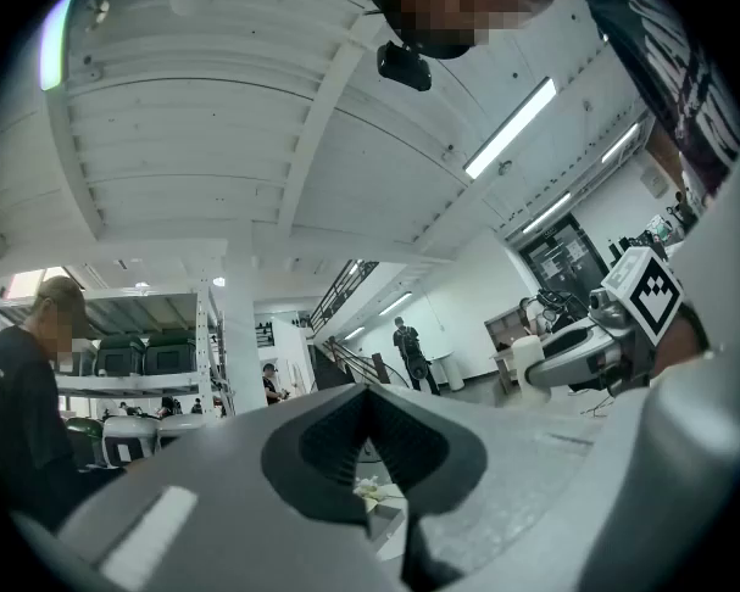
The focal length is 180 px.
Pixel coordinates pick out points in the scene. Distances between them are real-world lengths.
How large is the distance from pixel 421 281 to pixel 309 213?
295.7 cm

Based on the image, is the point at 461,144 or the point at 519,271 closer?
the point at 461,144

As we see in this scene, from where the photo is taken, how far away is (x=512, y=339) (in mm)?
2641

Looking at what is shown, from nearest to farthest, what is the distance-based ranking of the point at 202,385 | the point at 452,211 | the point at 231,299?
1. the point at 202,385
2. the point at 231,299
3. the point at 452,211

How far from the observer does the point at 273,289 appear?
6.04m

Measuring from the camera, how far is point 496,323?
2.85 m

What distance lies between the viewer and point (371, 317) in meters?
4.97

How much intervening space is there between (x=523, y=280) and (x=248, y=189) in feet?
12.58

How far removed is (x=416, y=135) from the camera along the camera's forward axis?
1.25 meters

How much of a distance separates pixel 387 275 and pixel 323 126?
8.281 ft

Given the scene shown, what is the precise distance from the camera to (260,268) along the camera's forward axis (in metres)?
5.76

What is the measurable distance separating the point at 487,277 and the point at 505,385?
6.194 feet

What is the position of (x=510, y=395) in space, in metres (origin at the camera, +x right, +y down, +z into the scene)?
(2.206, 1.565, 2.285)

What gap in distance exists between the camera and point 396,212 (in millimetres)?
2084

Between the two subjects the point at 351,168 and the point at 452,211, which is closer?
the point at 351,168

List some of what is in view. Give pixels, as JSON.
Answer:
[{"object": "box", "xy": [382, 519]}]

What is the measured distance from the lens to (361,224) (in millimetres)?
2087

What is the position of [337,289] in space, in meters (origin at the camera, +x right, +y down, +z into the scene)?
(-0.903, -0.183, 4.963)
